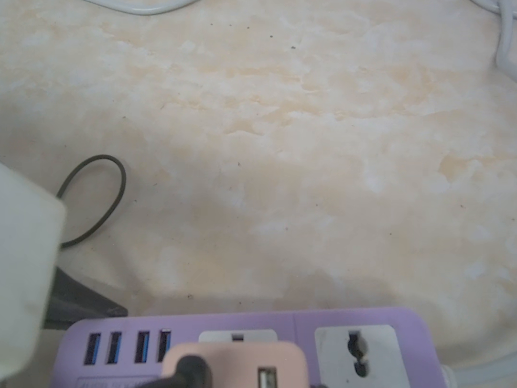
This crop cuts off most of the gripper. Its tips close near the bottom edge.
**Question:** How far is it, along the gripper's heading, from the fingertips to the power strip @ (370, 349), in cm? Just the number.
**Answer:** 2.2

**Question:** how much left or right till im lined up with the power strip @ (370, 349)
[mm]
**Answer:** 50 to the right

